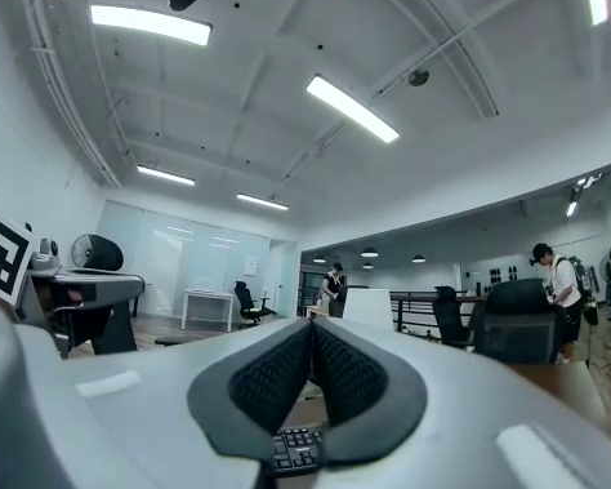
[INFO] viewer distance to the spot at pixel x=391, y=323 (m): 0.45
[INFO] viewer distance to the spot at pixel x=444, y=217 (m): 2.50
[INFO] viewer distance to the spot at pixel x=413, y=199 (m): 2.98
